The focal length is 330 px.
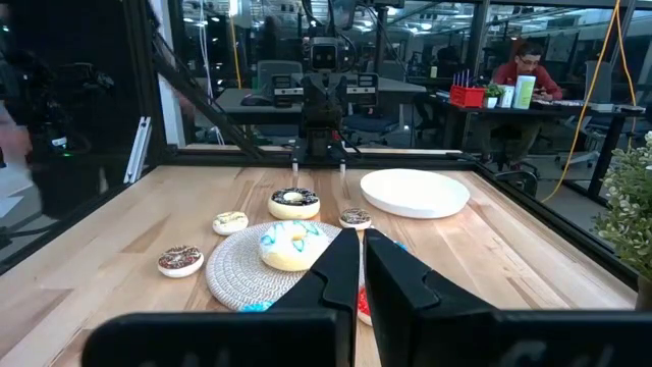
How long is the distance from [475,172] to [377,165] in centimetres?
22.7

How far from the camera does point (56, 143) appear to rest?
74.1 centimetres

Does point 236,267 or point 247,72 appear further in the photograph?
point 247,72

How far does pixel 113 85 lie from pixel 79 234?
1.448 feet

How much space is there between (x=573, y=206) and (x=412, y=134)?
4.810 ft

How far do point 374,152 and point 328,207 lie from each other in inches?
12.48

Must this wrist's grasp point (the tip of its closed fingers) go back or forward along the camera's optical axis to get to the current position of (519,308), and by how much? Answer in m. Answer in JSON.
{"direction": "forward", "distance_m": 0.241}

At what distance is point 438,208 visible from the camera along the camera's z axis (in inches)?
20.69

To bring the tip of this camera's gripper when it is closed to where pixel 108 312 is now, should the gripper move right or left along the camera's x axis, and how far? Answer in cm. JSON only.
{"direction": "left", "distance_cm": 23.2}

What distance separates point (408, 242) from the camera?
1.534 ft

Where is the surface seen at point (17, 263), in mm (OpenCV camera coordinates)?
(-378, 94, 393)

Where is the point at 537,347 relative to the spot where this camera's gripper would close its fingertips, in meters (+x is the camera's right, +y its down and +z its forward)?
(0.012, -0.001, -0.073)

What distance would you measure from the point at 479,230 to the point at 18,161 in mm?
955

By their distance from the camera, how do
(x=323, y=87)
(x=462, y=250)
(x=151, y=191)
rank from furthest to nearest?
(x=151, y=191), (x=323, y=87), (x=462, y=250)

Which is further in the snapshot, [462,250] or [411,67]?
[411,67]

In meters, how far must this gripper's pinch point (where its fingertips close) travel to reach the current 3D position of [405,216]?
0.44

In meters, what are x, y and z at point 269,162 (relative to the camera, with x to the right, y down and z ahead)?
(-0.144, -0.051, 0.757)

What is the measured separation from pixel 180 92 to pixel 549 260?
73.6 cm

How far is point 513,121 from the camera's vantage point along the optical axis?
99.21 inches

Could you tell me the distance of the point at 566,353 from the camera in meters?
0.04

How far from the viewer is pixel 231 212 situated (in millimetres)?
494

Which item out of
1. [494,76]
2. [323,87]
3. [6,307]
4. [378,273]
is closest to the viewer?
[378,273]

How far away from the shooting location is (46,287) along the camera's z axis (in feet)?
1.16

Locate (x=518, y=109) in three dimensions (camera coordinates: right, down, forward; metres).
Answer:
(1.244, -0.506, 2.203)

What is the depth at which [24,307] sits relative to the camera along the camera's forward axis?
0.33m

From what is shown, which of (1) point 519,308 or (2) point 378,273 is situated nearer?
(2) point 378,273

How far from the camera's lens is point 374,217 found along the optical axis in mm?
535
